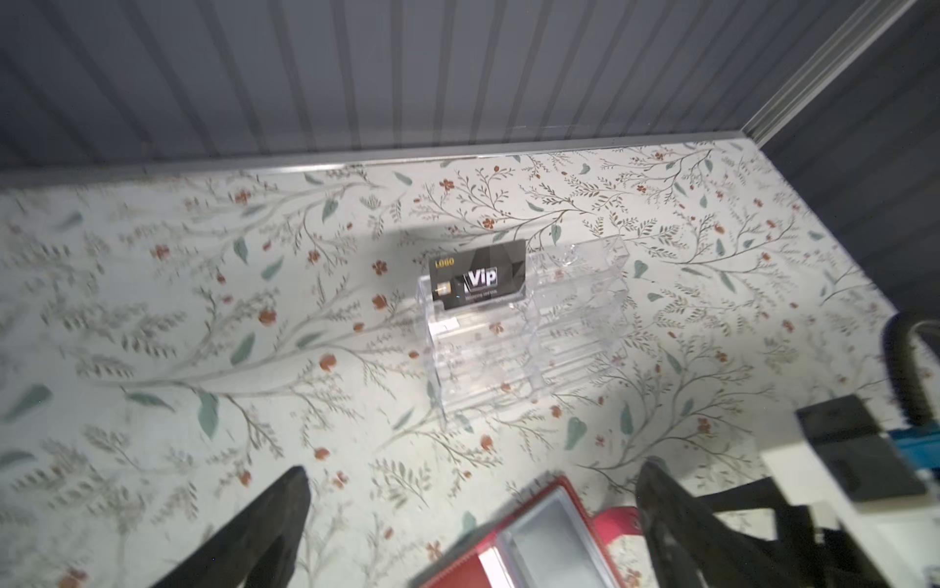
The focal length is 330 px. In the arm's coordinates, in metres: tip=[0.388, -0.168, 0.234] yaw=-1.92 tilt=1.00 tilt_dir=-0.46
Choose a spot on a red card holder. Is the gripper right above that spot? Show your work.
Red card holder: at (618, 521)
Spot straight below the gripper: (425, 492)
Gap right in the picture: about 0.170 m
Gap up in the picture: about -0.021 m
Picture right, in the arm's axes = (cos(yaw), sin(yaw)) = (cos(-1.92), sin(-1.92)) = (-0.342, -0.940)
Picture up, in the arm's axes = (-sin(yaw), cos(yaw)) = (0.940, -0.342)
Move = gap right * picture right + gap up * picture up = 0.170 * (-0.342, -0.940) + (-0.021) * (0.940, -0.342) = (-0.078, -0.153) m
Goal = tip + move = (0.388, -0.168) + (-0.078, -0.153) = (0.310, -0.321) m
Length of the move = sqrt((-0.078)^2 + (-0.153)^2) = 0.172 m
Lined up (within 0.02 m)? 0.172 >= 0.02, so no
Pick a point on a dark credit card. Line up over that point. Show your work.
Dark credit card: at (481, 274)
Spot straight below the gripper: (425, 492)
Gap right in the picture: about 0.032 m
Gap up in the picture: about 0.147 m
Picture right, in the arm's axes = (cos(yaw), sin(yaw)) = (cos(-1.92), sin(-1.92)) = (-0.342, -0.940)
Picture up, in the arm's axes = (-sin(yaw), cos(yaw)) = (0.940, -0.342)
Move = gap right * picture right + gap up * picture up = 0.032 * (-0.342, -0.940) + 0.147 * (0.940, -0.342) = (0.127, -0.080) m
Goal = tip + move = (0.388, -0.168) + (0.127, -0.080) = (0.515, -0.248) m
Length of the move = sqrt(0.127^2 + (-0.080)^2) = 0.150 m
Lined up before the move (within 0.02 m)? 0.150 >= 0.02, so no
